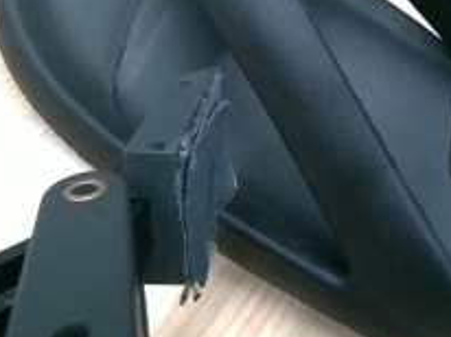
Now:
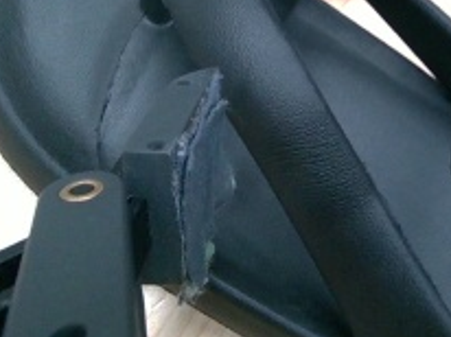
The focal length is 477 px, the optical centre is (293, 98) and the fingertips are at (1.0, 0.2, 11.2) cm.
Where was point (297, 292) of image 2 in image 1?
[297, 227]
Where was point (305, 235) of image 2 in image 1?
[313, 184]
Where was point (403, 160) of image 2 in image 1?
[405, 113]
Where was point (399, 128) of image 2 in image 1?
[402, 82]
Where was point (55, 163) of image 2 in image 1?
[75, 102]
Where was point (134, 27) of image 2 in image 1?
out of view
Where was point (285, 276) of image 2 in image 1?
[286, 212]
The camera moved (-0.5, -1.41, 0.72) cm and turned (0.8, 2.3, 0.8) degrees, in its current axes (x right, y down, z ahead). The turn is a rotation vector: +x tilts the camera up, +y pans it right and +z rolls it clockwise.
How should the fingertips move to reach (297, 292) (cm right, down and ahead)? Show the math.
Match in image 1: (297, 227)
Lens distortion: small
Corrected for the turn = (297, 227) rotated by (-0.8, -2.3, -0.8) degrees = (280, 234)
Parallax in y = 234 − 292 = -58 px
Pixels from centre = 234 − 98 = 136 px
Depth = (focal length × move down − pixels from centre × move ahead) ÷ parallax = (477 × (-1.41) − 136 × 0.72) ÷ (-58) = (-672.57 − 97.92) ÷ (-58) = -770.49 ÷ (-58) = 13.3 cm
Right of the camera = (x − centre x) × depth ÷ focal length = (297 − 293) × 13.3 ÷ 477 = 0.1 cm
Down from the camera = (y − centre y) × depth ÷ focal length = (292 − 98) × 13.3 ÷ 477 = 5.4 cm
Offset = (right, down, depth) − fingertips = (0.1, 5.4, 13.3) − (1.0, 0.2, 11.2) = (-0.9, 5.2, 2.1) cm
Between the fingers? no
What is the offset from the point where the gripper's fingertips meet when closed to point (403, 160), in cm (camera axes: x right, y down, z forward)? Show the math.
Match in image 1: (405, 113)
Lens distortion: small
Corrected for the turn = (405, 113) rotated by (-0.8, -2.3, -0.8) degrees = (385, 118)
Parallax in y = 118 − 160 = -42 px
Pixels from centre = 118 − 98 = 20 px
Depth = (focal length × move down − pixels from centre × move ahead) ÷ parallax = (477 × (-1.41) − 20 × 0.72) ÷ (-42) = (-672.57 − 14.4) ÷ (-42) = -686.97 ÷ (-42) = 16.4 cm
Right of the camera = (x − centre x) × depth ÷ focal length = (403 − 293) × 16.4 ÷ 477 = 3.8 cm
Down from the camera = (y − centre y) × depth ÷ focal length = (160 − 98) × 16.4 ÷ 477 = 2.1 cm
Offset = (right, down, depth) − fingertips = (3.8, 2.1, 16.4) − (1.0, 0.2, 11.2) = (2.8, 1.9, 5.2) cm
Between the fingers? no
